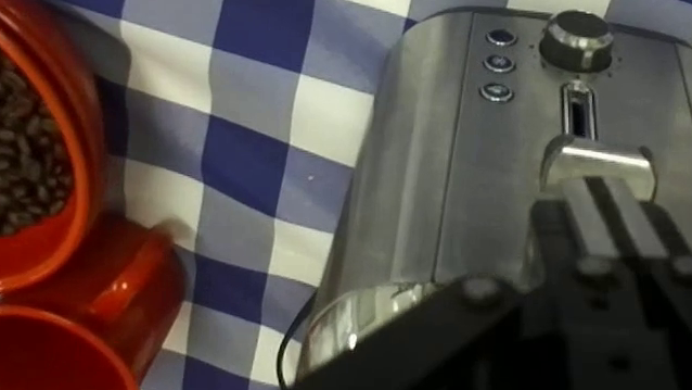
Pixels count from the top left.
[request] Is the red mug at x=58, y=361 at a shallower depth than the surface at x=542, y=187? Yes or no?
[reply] No
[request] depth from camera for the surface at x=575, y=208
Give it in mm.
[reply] ~150 millimetres
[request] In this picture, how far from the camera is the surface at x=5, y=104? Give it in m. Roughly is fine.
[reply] ~0.37 metres
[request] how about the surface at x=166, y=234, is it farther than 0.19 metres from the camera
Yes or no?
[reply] Yes
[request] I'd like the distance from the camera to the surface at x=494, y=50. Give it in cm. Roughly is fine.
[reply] ~28 centimetres
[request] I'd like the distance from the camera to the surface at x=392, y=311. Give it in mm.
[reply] ~209 millimetres
